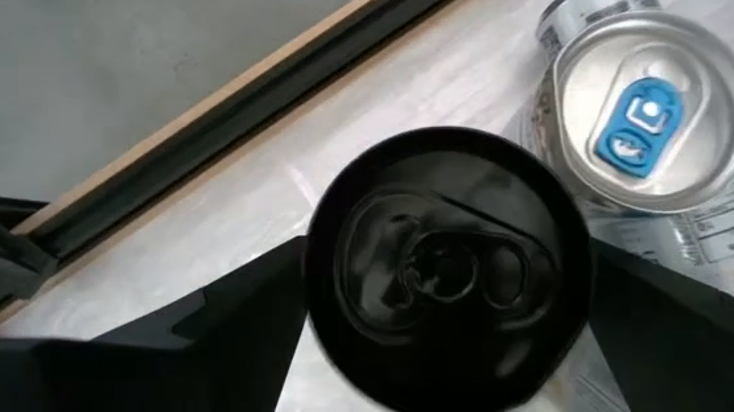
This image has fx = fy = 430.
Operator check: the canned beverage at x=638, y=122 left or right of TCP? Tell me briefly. My answer: right.
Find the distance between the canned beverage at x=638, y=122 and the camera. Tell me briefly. Approximately 10.2 cm.
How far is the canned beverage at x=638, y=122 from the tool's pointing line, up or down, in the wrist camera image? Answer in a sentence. It's 3.3 cm up.
